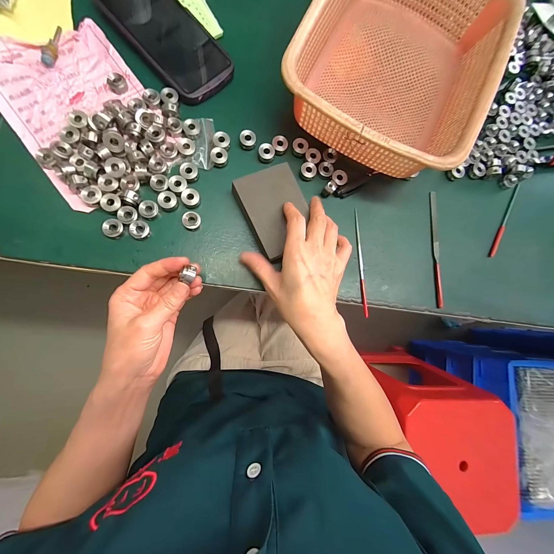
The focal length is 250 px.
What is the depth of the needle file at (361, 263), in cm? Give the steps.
Opposite edges: (354, 208), (366, 318)
True size ≈ 13.6 cm
Apparent size = sqrt((366 - 354)^2 + (318 - 208)^2) = 111 px
Depth = focal length * true size / apparent size = 250 * 13.6 / 111 = 30.6 cm
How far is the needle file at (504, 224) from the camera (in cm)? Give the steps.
Opposite edges: (518, 183), (490, 257)
True size ≈ 11.4 cm
Apparent size = sqrt((518 - 490)^2 + (257 - 183)^2) = 79 px
Depth = focal length * true size / apparent size = 250 * 11.4 / 79 = 36.1 cm
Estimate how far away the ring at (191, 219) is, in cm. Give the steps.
Opposite edges: (191, 210), (191, 230)
True size ≈ 2.3 cm
Apparent size = 230 - 210 = 20 px
Depth = focal length * true size / apparent size = 250 * 2.3 / 20 = 28.8 cm
